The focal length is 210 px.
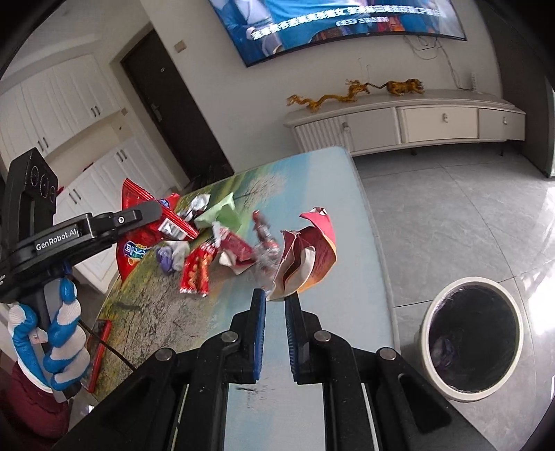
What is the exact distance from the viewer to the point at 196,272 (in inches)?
10.93

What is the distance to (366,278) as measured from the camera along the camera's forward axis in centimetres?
20.2

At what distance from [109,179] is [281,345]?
225.3 cm

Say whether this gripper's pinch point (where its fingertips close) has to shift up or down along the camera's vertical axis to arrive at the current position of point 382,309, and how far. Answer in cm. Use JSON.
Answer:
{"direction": "down", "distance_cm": 2.6}

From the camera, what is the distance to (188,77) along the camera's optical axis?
1.104m

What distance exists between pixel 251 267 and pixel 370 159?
128.5 cm

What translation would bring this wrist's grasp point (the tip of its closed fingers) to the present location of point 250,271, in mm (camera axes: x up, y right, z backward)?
(-2, -32, -148)

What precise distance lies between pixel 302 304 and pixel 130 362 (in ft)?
0.908

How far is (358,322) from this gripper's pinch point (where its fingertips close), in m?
0.095

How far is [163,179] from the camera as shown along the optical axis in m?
2.252

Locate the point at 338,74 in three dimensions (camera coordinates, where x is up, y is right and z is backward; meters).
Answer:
(1.015, 0.389, -0.952)

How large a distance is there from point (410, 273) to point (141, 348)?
776 mm

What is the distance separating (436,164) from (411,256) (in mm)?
742

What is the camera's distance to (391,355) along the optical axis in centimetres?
6.5

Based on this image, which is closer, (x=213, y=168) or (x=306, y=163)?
(x=306, y=163)

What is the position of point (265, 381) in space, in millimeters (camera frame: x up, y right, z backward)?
(-129, -9, -166)

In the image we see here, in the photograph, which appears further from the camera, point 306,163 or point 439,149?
point 439,149

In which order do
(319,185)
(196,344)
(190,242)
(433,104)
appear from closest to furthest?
(196,344) → (319,185) → (190,242) → (433,104)

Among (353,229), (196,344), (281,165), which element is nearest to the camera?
(196,344)

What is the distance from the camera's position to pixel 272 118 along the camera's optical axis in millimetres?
1269

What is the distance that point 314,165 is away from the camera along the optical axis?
41.3 centimetres

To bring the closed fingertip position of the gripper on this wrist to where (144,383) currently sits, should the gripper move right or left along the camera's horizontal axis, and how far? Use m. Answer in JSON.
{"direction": "left", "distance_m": 0.046}

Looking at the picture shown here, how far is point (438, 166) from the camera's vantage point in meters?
0.927

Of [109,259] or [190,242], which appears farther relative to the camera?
[109,259]

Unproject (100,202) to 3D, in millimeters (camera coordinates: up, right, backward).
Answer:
(365, -1625, -1478)

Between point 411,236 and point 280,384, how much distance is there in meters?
0.799

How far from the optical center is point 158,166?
7.046 feet
